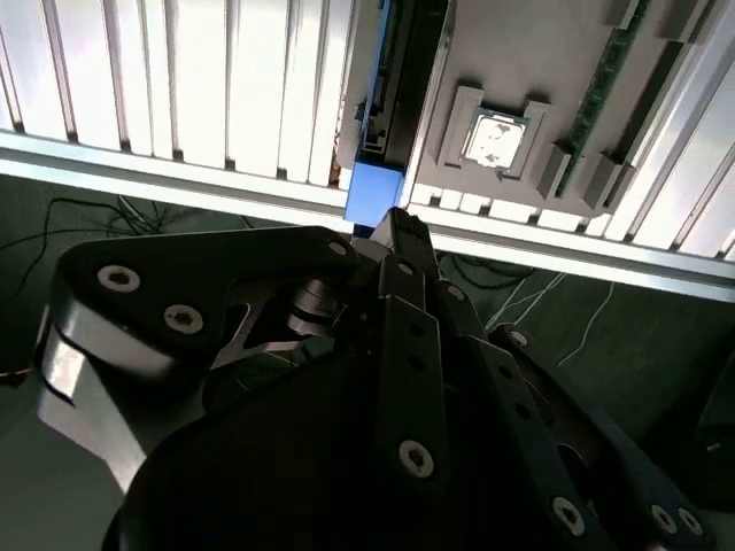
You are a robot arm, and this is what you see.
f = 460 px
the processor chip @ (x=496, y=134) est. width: 1.4 inches
